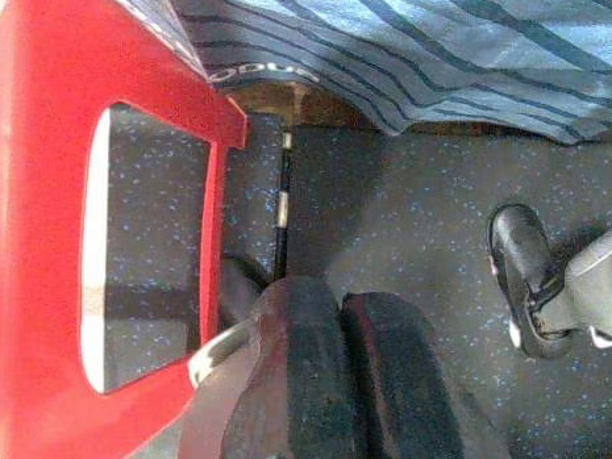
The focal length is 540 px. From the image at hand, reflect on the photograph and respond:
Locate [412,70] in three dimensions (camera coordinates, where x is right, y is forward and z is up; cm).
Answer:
(8.2, 41.8, 12.3)

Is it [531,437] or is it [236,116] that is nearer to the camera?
[236,116]

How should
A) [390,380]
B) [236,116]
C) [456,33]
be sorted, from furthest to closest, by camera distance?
[236,116]
[456,33]
[390,380]

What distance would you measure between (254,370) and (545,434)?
2.436ft

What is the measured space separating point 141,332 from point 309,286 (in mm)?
606

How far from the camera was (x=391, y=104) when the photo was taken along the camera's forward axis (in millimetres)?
542

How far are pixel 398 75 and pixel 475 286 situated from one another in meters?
0.353

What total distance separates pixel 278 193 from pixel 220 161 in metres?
0.113

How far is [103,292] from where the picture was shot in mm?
653

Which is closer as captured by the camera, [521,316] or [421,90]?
[421,90]

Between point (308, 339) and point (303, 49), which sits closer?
point (308, 339)

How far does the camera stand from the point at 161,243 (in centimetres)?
64.5

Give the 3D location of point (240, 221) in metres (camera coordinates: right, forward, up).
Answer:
(-0.081, 0.647, 0.009)

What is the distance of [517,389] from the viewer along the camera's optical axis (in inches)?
27.13

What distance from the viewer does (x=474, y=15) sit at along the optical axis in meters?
0.307

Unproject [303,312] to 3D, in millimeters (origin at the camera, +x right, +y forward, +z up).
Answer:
(-1, 79, -12)

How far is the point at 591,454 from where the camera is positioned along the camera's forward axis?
69.7 centimetres

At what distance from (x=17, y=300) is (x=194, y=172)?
0.451 m

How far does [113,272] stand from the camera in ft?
2.120

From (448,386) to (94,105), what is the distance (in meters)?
0.230

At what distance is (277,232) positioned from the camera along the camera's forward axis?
669 millimetres

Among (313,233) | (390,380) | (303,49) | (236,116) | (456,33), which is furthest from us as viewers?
(313,233)

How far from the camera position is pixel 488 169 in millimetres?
691
